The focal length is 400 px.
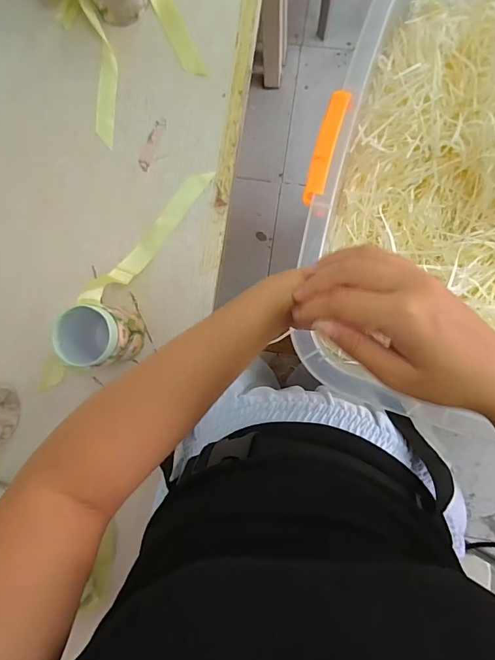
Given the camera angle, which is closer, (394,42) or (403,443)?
(403,443)

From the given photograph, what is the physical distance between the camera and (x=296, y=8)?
1208mm

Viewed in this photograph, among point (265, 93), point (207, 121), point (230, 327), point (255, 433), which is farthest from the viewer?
point (265, 93)

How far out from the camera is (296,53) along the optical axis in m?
1.20

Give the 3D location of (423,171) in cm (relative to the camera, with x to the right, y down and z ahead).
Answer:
(20.6, -18.6, 45.1)

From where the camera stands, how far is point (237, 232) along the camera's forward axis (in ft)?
3.93

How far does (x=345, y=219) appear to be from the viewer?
0.46 metres

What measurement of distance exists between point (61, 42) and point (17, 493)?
1.905ft

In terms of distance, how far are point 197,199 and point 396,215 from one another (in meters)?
0.25

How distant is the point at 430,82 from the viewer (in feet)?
1.35

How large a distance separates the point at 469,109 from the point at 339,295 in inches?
13.80

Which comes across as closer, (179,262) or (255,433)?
(255,433)

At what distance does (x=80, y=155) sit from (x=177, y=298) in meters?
0.23

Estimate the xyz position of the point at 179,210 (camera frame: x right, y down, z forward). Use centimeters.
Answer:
(-8.9, -15.8, 52.9)

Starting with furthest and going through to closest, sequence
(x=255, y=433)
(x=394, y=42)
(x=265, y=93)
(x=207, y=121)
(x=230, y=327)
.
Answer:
(x=265, y=93) → (x=207, y=121) → (x=394, y=42) → (x=255, y=433) → (x=230, y=327)

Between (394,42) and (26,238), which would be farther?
(26,238)

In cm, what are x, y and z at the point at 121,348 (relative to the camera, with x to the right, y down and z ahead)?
(-14.1, 2.0, 46.5)

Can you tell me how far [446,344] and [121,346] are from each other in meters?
0.35

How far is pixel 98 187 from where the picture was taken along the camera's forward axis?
54.2cm

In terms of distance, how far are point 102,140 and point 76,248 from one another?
150mm

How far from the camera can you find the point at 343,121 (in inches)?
15.62

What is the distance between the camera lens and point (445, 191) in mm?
459

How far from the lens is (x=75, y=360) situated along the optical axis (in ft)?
1.68
